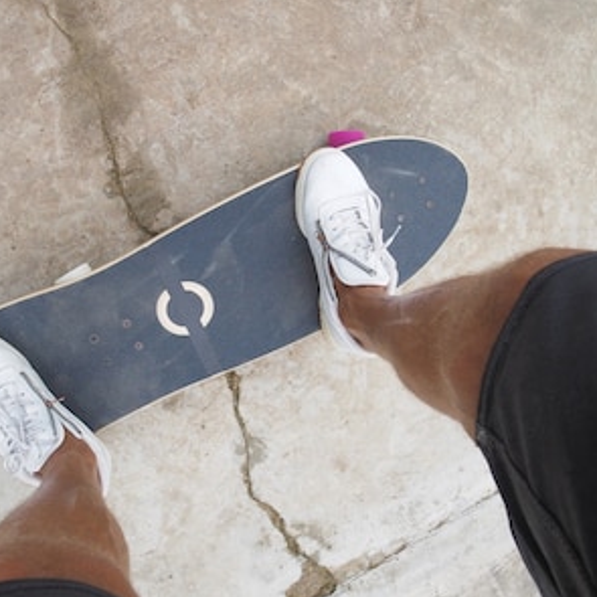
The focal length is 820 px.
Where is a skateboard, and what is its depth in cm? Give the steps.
Location: (215, 288)
Endpoints: (37, 369), (466, 175)
Span in pixels = sqrt((466 - 37)^2 + (369 - 175)^2) = 471 px
Physical span: about 67.3 cm
Depth = focal length * physical span / span in pixels = 820 * 67.3 / 471 = 117.2 cm
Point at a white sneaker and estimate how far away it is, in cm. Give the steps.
Location: (340, 233)
Endpoints: (328, 148), (361, 353)
Span in pixels = sqrt((361 - 328)^2 + (353 - 148)^2) = 208 px
Physical span: about 28.4 cm
Depth = focal length * physical span / span in pixels = 820 * 28.4 / 208 = 112.0 cm
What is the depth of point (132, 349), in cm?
117.2
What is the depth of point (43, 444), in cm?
108.5
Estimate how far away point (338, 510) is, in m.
1.253
